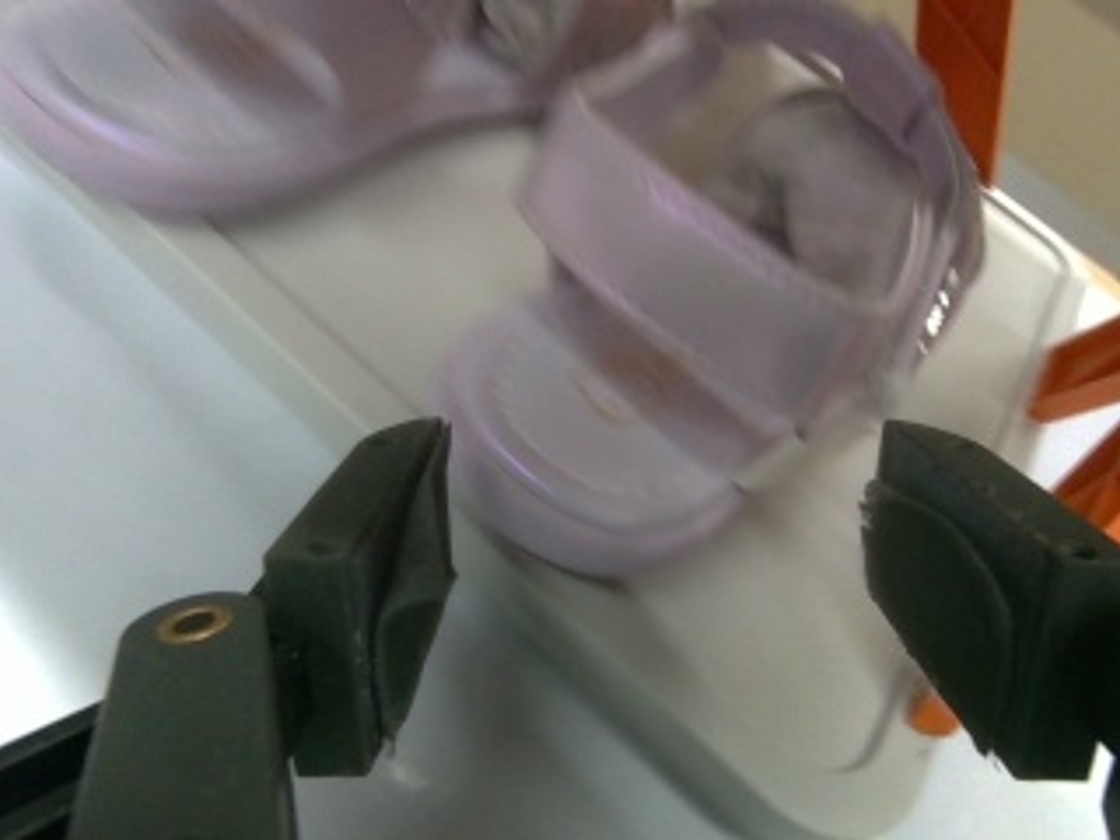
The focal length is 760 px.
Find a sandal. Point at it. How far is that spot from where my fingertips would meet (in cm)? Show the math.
Where the fingertips would meet: pixel (650, 464), depth ≈ 11.2 cm
Sandal: pixel (201, 103), depth ≈ 13.2 cm
Ahead = object depth − fingertip depth = 13.2 − 11.2 = 2.0 cm
Right of the fingertips ≈ -7.7 cm
Down from the fingertips ≈ -6.2 cm
Straight-line distance = √(ahead² + right² + down²) = √(2.0² + (-7.7)² + (-6.2)²) = 10.1 cm
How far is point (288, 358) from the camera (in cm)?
12.8
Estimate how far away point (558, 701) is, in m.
0.121
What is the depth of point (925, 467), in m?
0.086
